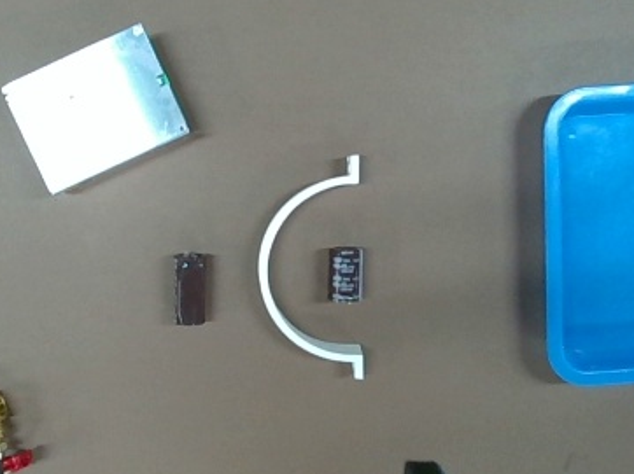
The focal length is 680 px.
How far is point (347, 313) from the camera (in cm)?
62.7
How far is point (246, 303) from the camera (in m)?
0.626
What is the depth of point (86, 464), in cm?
64.4
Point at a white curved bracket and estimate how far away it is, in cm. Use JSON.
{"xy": [338, 352], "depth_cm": 60.7}
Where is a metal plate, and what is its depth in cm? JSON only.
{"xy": [93, 111], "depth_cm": 56.8}
